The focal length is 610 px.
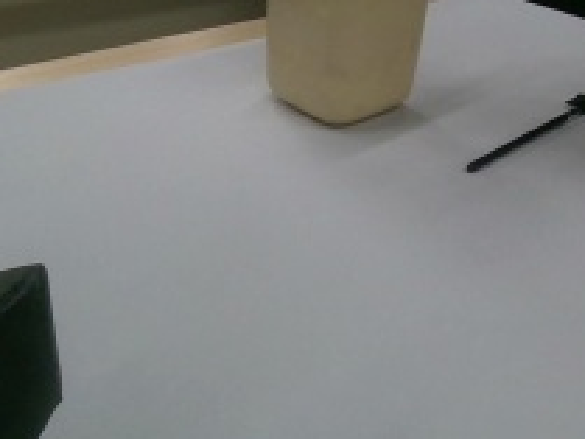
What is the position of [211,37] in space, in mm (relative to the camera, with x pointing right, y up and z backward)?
(-79, 176, -596)

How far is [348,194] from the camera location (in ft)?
1.103

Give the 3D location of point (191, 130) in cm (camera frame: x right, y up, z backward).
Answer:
(-6.5, 5.7, -38.9)

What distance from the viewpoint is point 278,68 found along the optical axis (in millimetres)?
409

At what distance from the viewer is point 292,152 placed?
14.69 inches

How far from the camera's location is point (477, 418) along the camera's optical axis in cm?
21.6

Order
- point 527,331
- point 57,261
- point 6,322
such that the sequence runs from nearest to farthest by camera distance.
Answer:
point 6,322, point 527,331, point 57,261

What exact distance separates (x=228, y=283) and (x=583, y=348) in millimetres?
151

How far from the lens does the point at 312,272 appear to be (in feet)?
0.914

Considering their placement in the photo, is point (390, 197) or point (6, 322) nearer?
point (6, 322)

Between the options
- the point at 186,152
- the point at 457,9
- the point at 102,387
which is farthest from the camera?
the point at 457,9

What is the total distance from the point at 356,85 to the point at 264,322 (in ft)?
0.629

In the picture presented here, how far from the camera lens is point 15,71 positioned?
0.505 metres

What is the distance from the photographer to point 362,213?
0.321 meters

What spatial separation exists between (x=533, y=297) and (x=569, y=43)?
0.387 m

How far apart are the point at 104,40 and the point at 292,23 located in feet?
4.446

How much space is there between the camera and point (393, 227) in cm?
31.2

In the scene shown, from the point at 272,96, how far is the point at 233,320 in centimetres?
22.8

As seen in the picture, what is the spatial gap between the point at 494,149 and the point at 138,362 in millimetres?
258

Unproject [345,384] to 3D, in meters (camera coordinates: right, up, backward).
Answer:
(0.020, -0.062, -0.225)

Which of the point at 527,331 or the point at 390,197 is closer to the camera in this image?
the point at 527,331

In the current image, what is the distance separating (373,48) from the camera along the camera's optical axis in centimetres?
37.6

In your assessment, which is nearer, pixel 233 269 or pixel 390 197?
pixel 233 269
